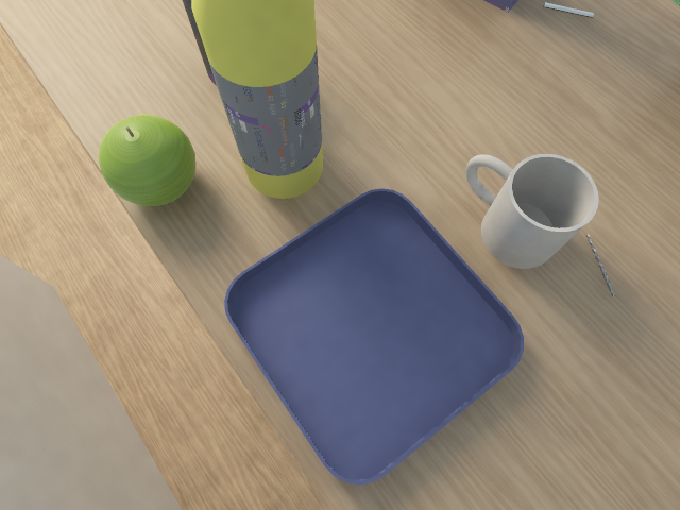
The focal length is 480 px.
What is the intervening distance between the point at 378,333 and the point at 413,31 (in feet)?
1.14

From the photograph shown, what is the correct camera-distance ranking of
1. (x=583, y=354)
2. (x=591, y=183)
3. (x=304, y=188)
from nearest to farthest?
(x=591, y=183) → (x=583, y=354) → (x=304, y=188)

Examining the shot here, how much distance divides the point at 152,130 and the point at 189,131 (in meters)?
0.09

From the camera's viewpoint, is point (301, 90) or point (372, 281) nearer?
point (301, 90)

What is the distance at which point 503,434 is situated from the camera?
14.80 inches

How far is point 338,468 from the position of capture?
36.4 cm

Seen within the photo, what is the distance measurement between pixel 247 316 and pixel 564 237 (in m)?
0.26

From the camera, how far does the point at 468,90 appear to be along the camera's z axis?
50.5 cm

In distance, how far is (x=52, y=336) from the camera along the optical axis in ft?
3.18

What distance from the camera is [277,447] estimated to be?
3.429 ft

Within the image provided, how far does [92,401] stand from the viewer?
94.3cm

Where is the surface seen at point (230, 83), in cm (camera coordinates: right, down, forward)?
(-7.4, -11.5, 32.1)

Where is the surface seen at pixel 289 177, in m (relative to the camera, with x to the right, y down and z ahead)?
(-0.045, -0.068, 0.424)

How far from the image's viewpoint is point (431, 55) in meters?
0.52

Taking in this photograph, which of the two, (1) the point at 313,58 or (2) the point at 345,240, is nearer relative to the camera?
(1) the point at 313,58

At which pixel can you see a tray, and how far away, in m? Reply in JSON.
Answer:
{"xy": [372, 333], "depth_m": 0.403}

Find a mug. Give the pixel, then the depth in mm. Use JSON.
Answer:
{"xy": [540, 198], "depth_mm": 434}

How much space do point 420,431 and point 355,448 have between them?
2.05 inches

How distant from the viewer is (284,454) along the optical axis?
1040 mm
